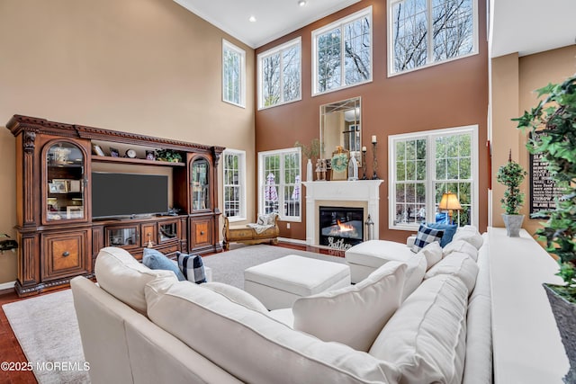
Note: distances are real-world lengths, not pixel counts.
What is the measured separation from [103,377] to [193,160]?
4.27m

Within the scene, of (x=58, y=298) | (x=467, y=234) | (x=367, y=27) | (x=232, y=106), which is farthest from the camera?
(x=232, y=106)

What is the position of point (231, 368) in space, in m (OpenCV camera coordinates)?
(-0.17, 0.52, 0.80)

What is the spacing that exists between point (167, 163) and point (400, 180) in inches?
168

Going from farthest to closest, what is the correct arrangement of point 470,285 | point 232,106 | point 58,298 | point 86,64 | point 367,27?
1. point 232,106
2. point 367,27
3. point 86,64
4. point 58,298
5. point 470,285

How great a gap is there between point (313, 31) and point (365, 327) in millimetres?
6513

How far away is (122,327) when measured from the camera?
110 centimetres

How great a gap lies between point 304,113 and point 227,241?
10.9ft

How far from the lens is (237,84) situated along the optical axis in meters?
6.84

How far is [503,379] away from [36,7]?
19.4 feet

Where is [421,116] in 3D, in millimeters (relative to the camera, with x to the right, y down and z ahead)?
(2348, -1328, 4762)

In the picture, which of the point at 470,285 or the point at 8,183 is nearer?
the point at 470,285

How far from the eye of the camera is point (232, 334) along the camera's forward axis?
0.83 m

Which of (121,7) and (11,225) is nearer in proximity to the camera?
(11,225)

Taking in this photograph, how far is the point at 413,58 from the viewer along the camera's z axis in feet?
16.2

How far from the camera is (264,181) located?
704 cm

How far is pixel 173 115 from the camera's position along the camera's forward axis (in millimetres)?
5363

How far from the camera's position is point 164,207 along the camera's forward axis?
4.99 m

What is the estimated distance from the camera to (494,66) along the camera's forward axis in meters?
3.38

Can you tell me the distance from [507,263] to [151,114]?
5.48 meters

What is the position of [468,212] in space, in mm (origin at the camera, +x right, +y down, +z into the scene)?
(2994, 343, 4496)

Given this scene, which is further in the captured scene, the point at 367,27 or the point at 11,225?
the point at 367,27

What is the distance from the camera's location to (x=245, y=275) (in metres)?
2.77
